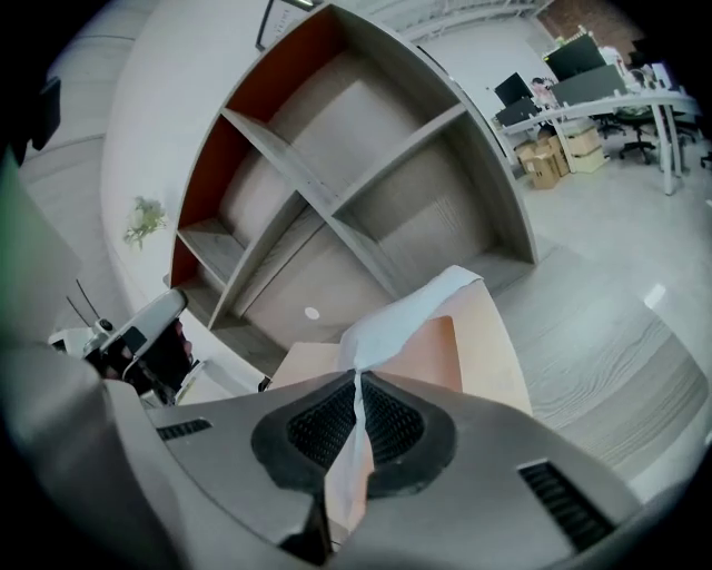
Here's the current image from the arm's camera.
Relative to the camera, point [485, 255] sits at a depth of 30 centimeters.
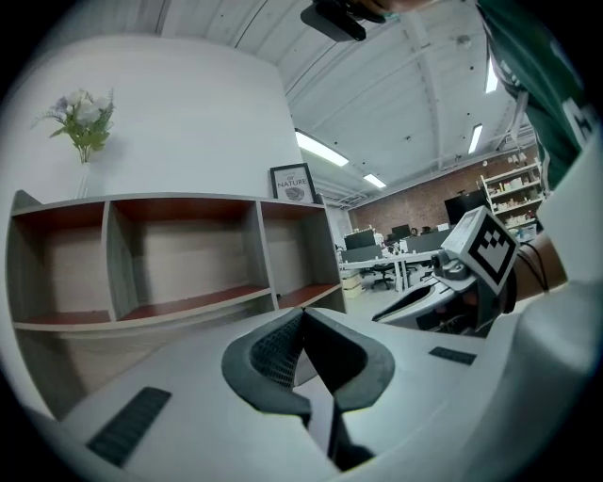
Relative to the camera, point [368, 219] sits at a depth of 515 centimeters.
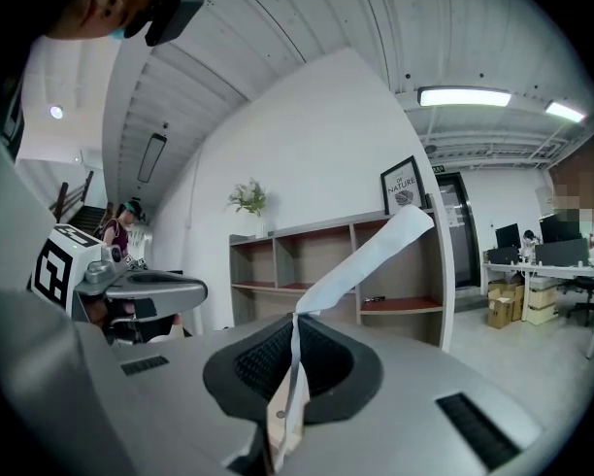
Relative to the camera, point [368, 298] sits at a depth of 51 centimeters.
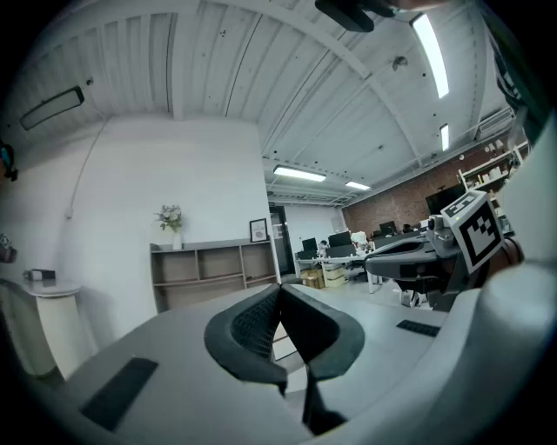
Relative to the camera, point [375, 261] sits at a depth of 16 centimeters.
